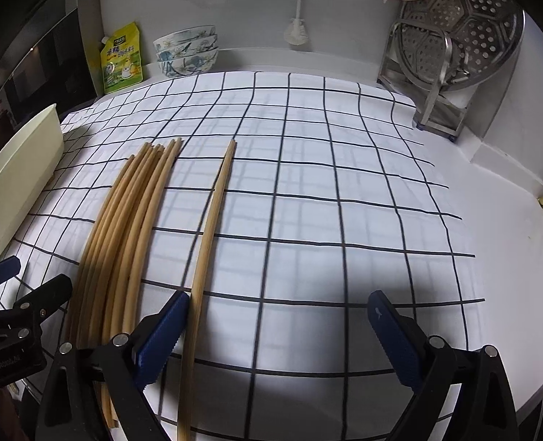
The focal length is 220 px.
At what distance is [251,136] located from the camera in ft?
0.683

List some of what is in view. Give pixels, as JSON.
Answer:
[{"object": "perforated steel steamer plate", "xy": [469, 36]}]

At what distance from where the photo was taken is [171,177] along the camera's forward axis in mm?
172

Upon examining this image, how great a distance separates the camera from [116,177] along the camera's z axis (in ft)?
0.575

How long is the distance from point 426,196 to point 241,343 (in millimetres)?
186

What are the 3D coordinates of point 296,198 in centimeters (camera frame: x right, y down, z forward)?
(1.8, -1.6, 15.8)

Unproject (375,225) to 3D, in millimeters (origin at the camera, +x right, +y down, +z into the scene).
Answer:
(73, 3, 144)

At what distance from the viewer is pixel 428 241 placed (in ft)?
0.446

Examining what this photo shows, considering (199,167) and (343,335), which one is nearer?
(343,335)

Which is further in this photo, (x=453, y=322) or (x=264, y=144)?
(x=264, y=144)

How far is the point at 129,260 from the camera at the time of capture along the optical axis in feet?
0.397

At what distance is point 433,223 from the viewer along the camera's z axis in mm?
146

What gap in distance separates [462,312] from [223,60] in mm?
550

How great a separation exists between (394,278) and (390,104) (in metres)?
0.239

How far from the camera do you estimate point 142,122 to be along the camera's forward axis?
0.243 m

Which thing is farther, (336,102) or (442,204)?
(336,102)

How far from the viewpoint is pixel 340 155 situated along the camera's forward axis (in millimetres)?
191

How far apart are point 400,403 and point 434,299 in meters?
0.070
